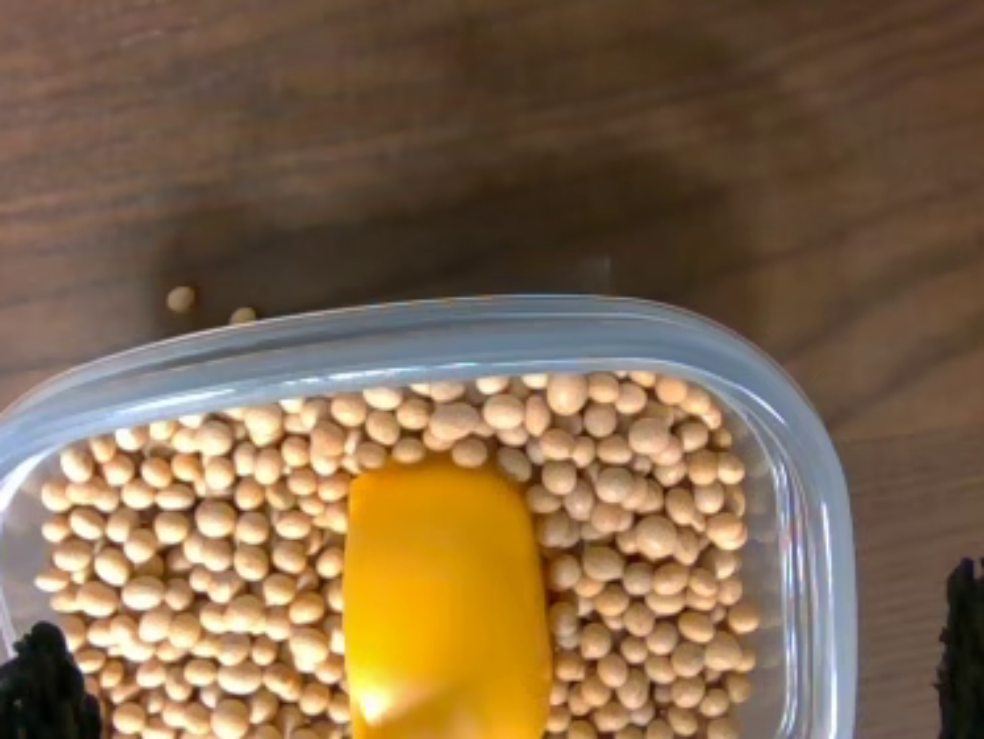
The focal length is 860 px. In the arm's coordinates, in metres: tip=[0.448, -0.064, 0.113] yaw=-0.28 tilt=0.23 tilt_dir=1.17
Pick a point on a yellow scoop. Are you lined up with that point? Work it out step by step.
Yellow scoop: at (448, 635)
Spot straight below the gripper: (475, 494)
Error right in the picture ≈ -0.006 m
Error up in the picture ≈ -0.023 m
Picture right, in the arm's axes = (cos(yaw), sin(yaw)) = (cos(-0.28), sin(-0.28)) = (0.961, -0.276)
Picture up, in the arm's axes = (-sin(yaw), cos(yaw)) = (0.276, 0.961)
Move = error right × picture right + error up × picture up = -0.006 × (0.961, -0.276) + (-0.023) × (0.276, 0.961) = (-0.012, -0.020) m
New position = tip + move = (0.448, -0.064) + (-0.012, -0.020) = (0.436, -0.084) m
Length of the move = √((-0.012)² + (-0.020)²) = 0.023 m
Lined up (within 0.02 m)? 0.023 ≥ 0.02, so no
